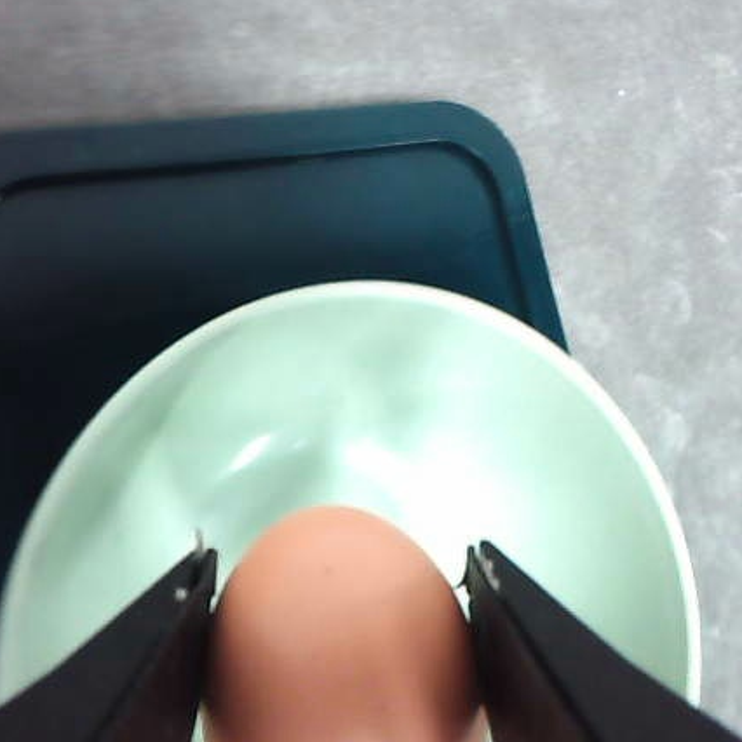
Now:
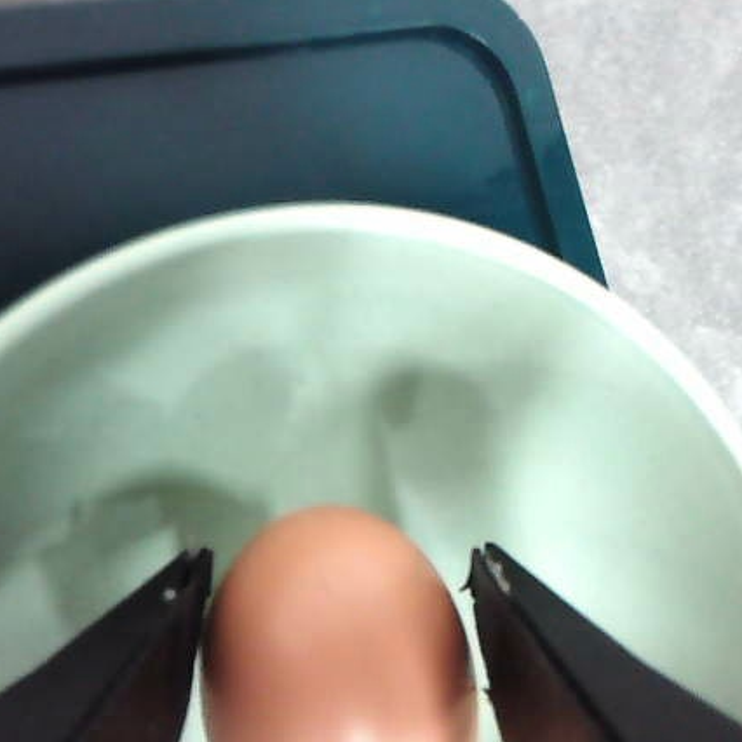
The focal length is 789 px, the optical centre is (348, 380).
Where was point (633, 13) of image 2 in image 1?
[594, 130]
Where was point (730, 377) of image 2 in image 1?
[662, 415]
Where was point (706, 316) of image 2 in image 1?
[644, 366]
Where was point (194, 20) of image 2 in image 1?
[264, 134]
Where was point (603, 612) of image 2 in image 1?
[549, 577]
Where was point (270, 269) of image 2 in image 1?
[326, 321]
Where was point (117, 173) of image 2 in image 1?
[204, 243]
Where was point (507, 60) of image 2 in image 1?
[494, 167]
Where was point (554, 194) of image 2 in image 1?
[527, 268]
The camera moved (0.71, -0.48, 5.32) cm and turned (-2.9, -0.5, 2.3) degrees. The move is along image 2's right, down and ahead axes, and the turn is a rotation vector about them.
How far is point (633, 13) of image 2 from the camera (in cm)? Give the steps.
In image 1: (594, 130)
Lens distortion: small
Corrected for the turn = (594, 130) rotated by (2.9, 0.5, -2.3) degrees = (595, 74)
Shift in y = 74 - 13 = 61 px
Pixels from centre = 74 - 380 = -306 px
Depth = (focal length * move down - pixels from centre * move ahead) / shift = (789 * (-0.48) - (-306) * 5.32) / 61 = (-378.72 - (-1627.92)) / 61 = 1249.2 / 61 = 20.5 cm
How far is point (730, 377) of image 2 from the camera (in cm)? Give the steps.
In image 1: (662, 415)
Lens distortion: small
Corrected for the turn = (662, 415) rotated by (2.9, 0.5, -2.3) degrees = (670, 362)
Shift in x = 670 - 730 = -60 px
Pixels from centre = 670 - 348 = 322 px
Depth = (focal length * move right - pixels from centre * move ahead) / shift = (789 * 0.71 - 322 * 5.32) / (-60) = (560.19 - 1713.04) / (-60) = -1152.85 / (-60) = 19.2 cm
